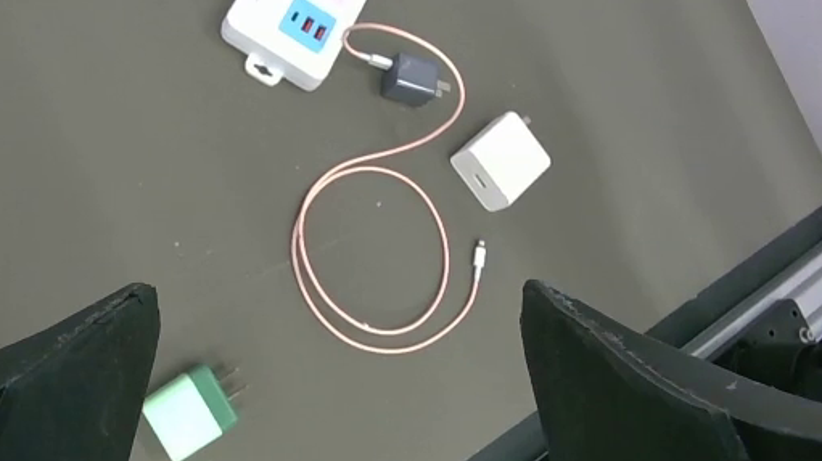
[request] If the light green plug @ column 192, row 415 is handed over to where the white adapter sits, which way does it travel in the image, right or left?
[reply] right
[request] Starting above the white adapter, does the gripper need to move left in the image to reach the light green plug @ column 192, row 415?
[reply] yes
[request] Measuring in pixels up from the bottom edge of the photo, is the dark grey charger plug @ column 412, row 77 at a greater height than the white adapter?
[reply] yes
